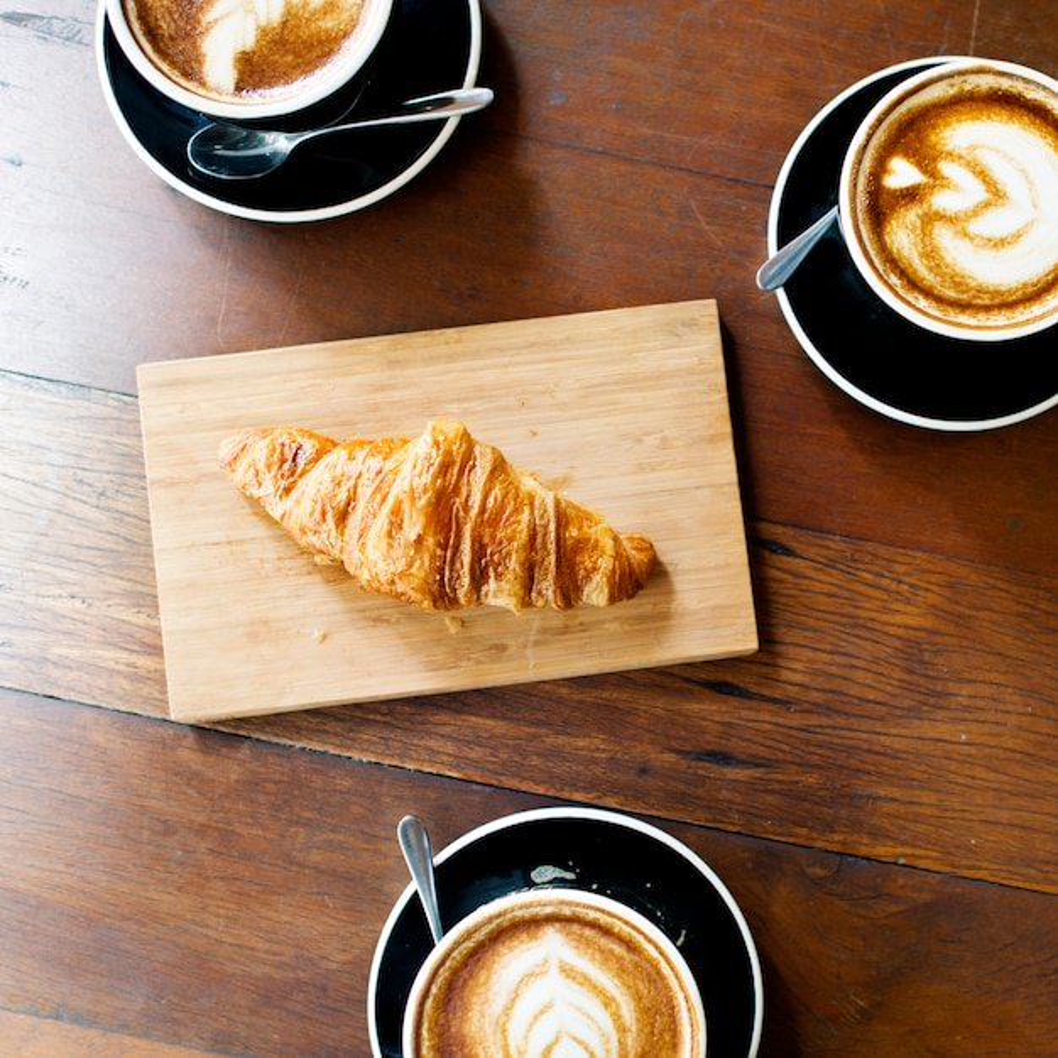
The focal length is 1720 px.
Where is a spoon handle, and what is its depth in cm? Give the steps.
Location: (419, 110)
Edge pixels: (299, 136), (492, 95)
Apparent size = sqrt((492 - 299)**2 + (136 - 95)**2) = 197 px
True size ~ 7.6 cm
Distance = focal length * true size / apparent size = 1720 * 7.6 / 197 = 66.4 cm
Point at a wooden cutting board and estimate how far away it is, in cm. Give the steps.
Location: (509, 398)
Edge pixels: (159, 560), (732, 453)
Apparent size = sqrt((732 - 159)**2 + (560 - 453)**2) = 583 px
True size ~ 23.7 cm
Distance = focal length * true size / apparent size = 1720 * 23.7 / 583 = 69.9 cm
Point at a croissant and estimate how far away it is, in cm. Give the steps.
Location: (436, 521)
Edge pixels: (220, 460), (646, 578)
Apparent size = sqrt((646 - 220)**2 + (578 - 460)**2) = 442 px
True size ~ 17.0 cm
Distance = focal length * true size / apparent size = 1720 * 17.0 / 442 = 66.2 cm
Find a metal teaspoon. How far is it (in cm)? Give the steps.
Location: (276, 146)
Edge pixels: (188, 159), (492, 95)
Apparent size = sqrt((492 - 188)**2 + (159 - 95)**2) = 311 px
True size ~ 12.0 cm
Distance = focal length * true size / apparent size = 1720 * 12.0 / 311 = 66.4 cm
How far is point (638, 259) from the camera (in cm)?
71.5
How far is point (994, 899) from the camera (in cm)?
71.3
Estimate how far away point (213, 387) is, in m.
0.70
